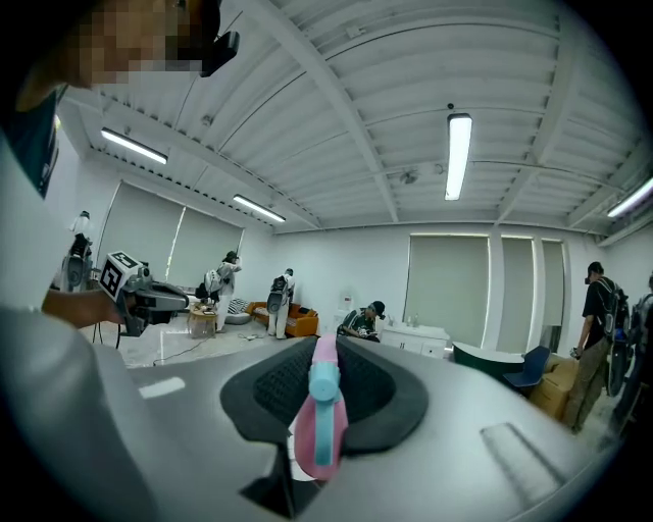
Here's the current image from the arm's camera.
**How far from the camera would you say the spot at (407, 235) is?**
9.9 ft

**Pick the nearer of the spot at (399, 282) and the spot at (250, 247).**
the spot at (399, 282)

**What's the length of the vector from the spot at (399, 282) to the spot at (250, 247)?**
14.0 ft

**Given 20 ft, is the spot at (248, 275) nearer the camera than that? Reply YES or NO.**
YES

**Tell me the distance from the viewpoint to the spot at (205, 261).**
11.8 ft

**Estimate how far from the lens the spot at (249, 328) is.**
10.9 ft

